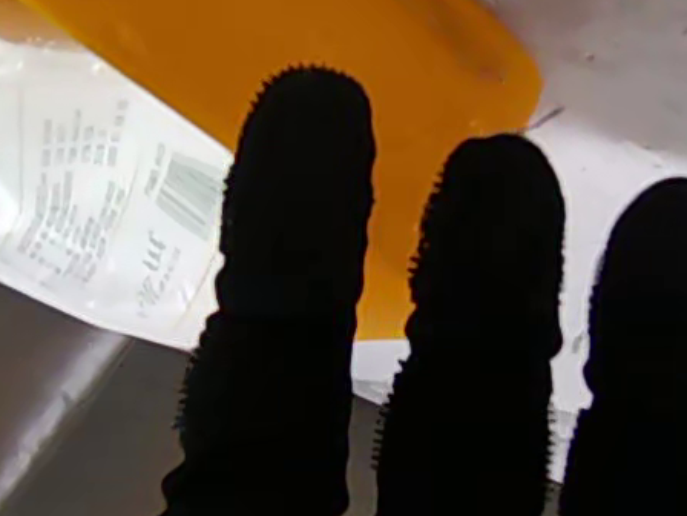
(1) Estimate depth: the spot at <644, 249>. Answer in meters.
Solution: roughly 0.114 meters
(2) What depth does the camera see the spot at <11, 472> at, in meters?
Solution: roughly 0.491 meters
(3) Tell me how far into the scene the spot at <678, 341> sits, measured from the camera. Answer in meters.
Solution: roughly 0.107 meters
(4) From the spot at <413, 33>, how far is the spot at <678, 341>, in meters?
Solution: roughly 0.085 meters
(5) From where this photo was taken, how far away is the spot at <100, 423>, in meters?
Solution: roughly 0.502 meters
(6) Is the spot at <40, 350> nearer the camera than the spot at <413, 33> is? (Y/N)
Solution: N
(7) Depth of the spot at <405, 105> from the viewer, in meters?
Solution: roughly 0.167 meters
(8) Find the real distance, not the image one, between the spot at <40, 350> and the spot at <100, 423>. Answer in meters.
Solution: roughly 0.071 meters
